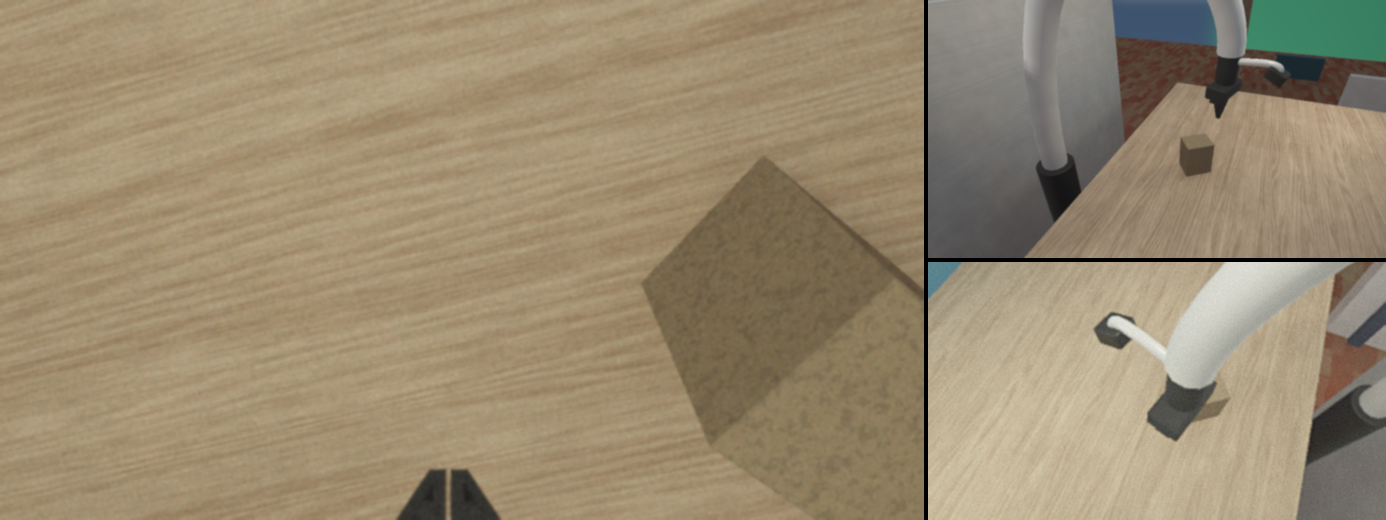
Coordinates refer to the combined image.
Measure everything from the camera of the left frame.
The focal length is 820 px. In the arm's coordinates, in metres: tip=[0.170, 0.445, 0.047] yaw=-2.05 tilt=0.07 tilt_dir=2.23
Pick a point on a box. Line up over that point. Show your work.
Box: pixel (798, 350)
Where the gripper would land: (457, 270)
Offset right in the picture ≈ 0.074 m
Offset up in the picture ≈ 0.019 m (measured parallel to the ground, though from here the point appears below the landing spot)
Picture right, in the arm's axes = (cos(yaw), sin(yaw)) = (cos(-2.05), sin(-2.05)) = (-0.461, -0.887)
Picture up, in the arm's axes = (-sin(yaw), cos(yaw)) = (0.887, -0.461)
Move = offset right × picture right + offset up × picture up = 0.074 × (-0.461, -0.887) + 0.019 × (0.887, -0.461) = (-0.017, -0.074) m
Target = tip + move = (0.170, 0.445) + (-0.017, -0.074) = (0.153, 0.371) m
Distance to move = √((-0.017)² + (-0.074)²) = 0.076 m
Already lined up (within 0.02 m)? 0.076 ≥ 0.02, so no
